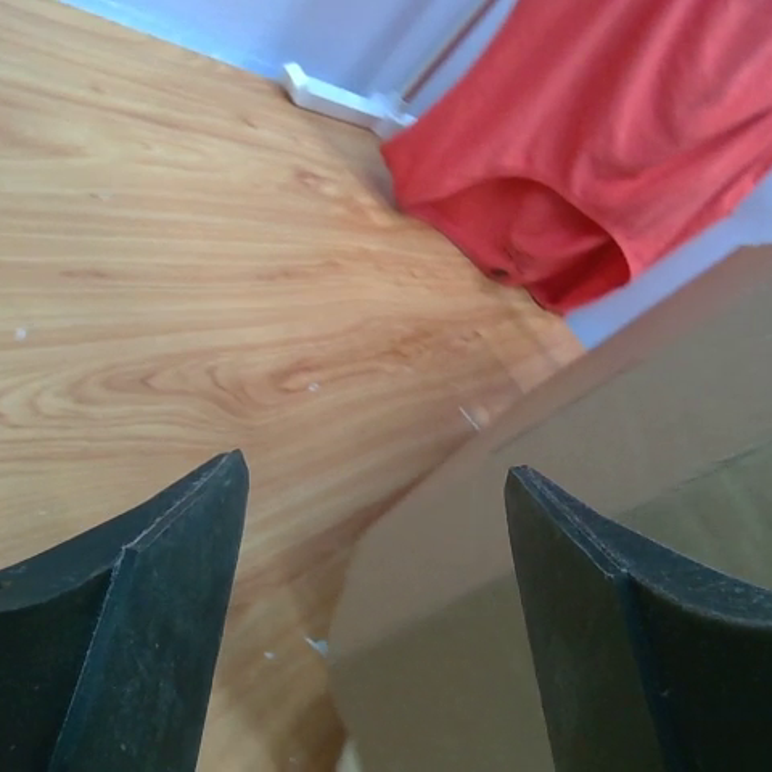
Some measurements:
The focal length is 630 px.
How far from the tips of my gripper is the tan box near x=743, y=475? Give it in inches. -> 3.6 inches
